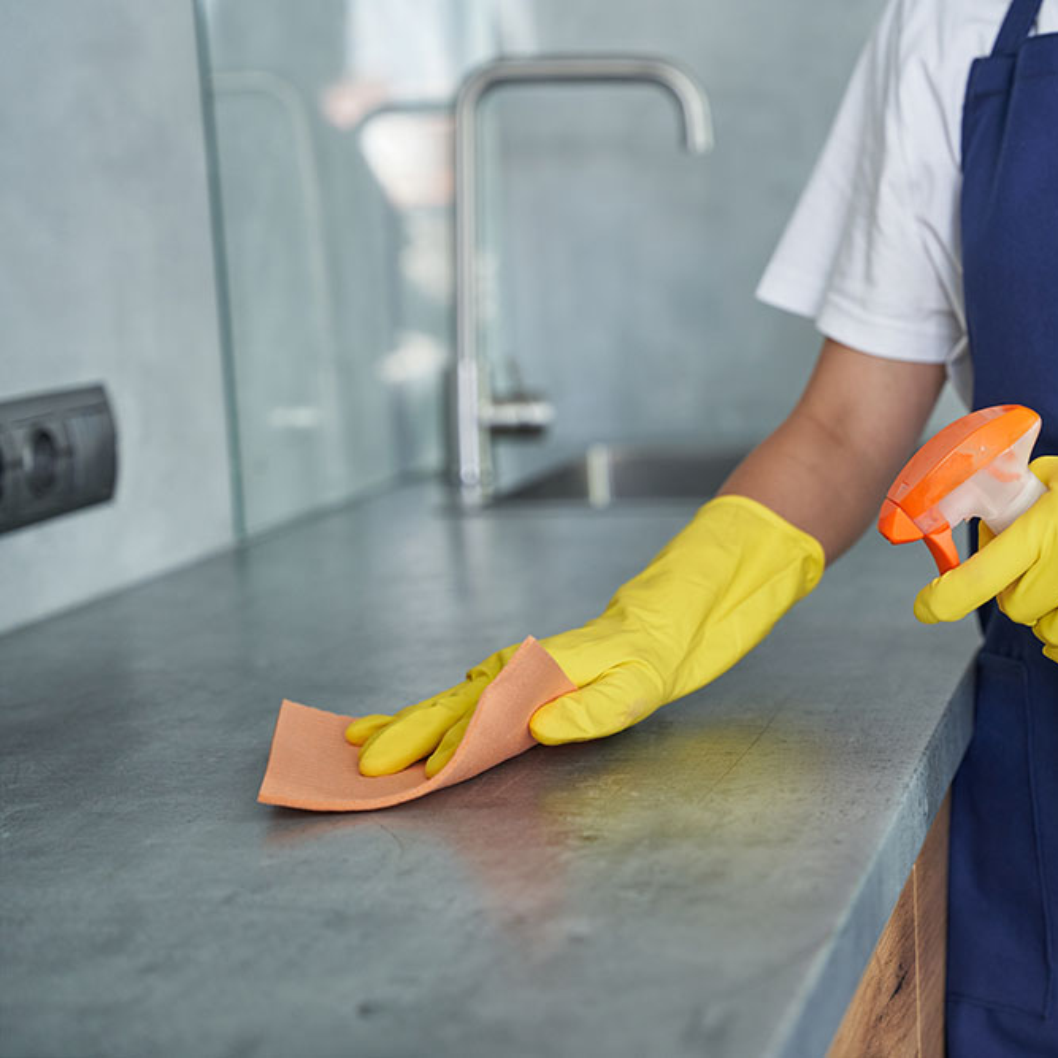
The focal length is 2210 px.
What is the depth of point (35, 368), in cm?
142.9
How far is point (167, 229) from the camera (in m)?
1.615
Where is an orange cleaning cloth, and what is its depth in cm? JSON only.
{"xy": [335, 760], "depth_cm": 106.1}
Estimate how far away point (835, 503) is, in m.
1.279
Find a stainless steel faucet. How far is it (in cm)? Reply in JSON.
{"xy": [468, 360], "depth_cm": 206.4}
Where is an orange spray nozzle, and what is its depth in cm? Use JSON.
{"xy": [960, 478], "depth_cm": 98.1}
